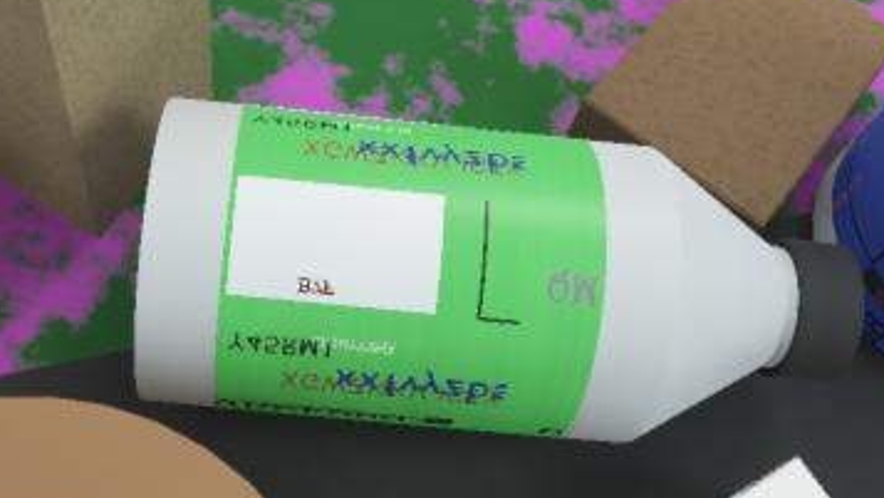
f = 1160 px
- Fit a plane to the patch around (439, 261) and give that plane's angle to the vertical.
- 69°
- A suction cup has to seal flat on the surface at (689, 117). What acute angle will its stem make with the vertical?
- 0°
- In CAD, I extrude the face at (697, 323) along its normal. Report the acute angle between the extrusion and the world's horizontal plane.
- 44°
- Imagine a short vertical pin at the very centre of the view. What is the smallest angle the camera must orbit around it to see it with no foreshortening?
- 63°
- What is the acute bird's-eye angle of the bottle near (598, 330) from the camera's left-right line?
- 2°
